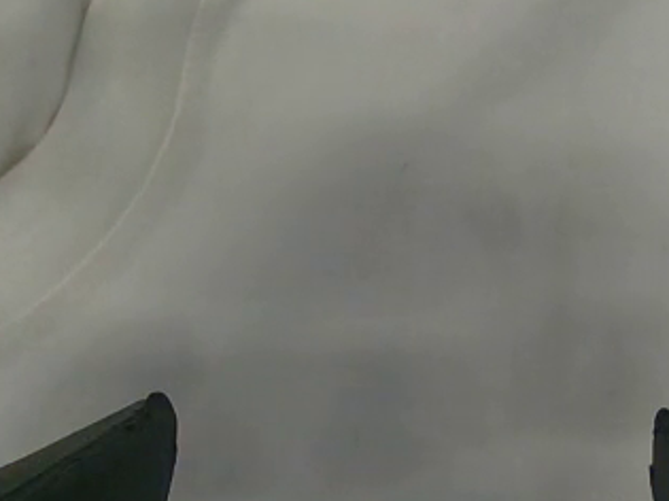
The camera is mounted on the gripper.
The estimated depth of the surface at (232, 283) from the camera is 7in.
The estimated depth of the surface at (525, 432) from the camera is 8in.
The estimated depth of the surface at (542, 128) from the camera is 8in.
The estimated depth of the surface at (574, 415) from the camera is 8in.
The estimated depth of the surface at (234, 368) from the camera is 7in.
